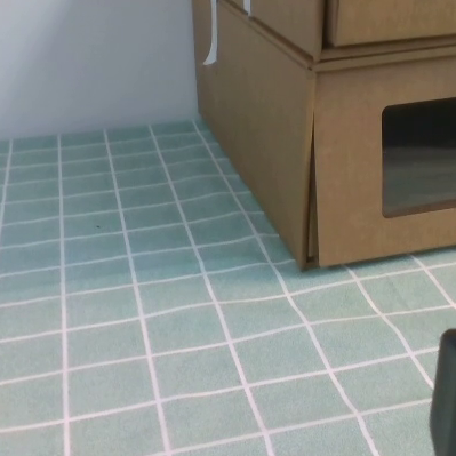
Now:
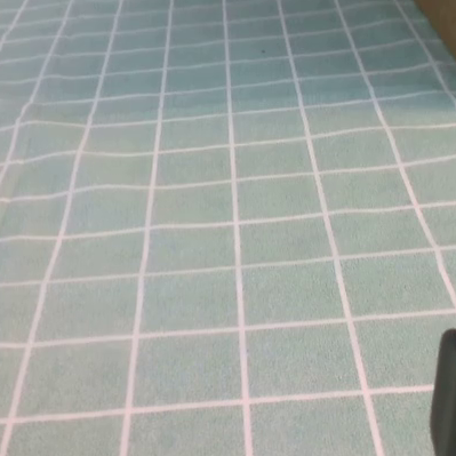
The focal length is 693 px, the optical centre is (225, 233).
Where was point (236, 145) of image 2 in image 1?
[68, 330]
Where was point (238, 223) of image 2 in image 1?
[68, 420]
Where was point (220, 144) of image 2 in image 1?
[52, 330]
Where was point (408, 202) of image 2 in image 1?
[238, 382]
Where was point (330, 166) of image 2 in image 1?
[163, 347]
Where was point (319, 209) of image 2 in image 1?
[152, 397]
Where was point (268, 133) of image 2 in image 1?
[101, 314]
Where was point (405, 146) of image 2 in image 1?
[233, 322]
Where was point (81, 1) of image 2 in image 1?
out of view
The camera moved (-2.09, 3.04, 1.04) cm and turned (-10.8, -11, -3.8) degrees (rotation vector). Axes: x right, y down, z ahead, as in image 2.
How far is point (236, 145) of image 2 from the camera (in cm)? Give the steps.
In image 1: (68, 330)
Lens distortion: small
Without the rotation = (68, 330) rotated by (10.8, 11, 3.8) degrees = (203, 192)
Shift in y = 192 - 145 = 47 px
Pixels from centre = 192 - 233 = -41 px
Depth = (focal length · move down - pixels from centre · move ahead) / shift = (693 · 3.04 - (-41) · 1.04) / 47 = (2106.72 - (-42.64)) / 47 = 2149.36 / 47 = 45.7 cm
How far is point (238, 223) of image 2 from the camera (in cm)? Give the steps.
In image 1: (68, 420)
Lens distortion: small
Without the rotation = (68, 420) rotated by (10.8, 11, 3.8) degrees = (199, 276)
Shift in y = 276 - 223 = 53 px
Pixels from centre = 276 - 233 = 43 px
Depth = (focal length · move down - pixels from centre · move ahead) / shift = (693 · 3.04 - 43 · 1.04) / 53 = (2106.72 - 44.72) / 53 = 2062 / 53 = 38.9 cm
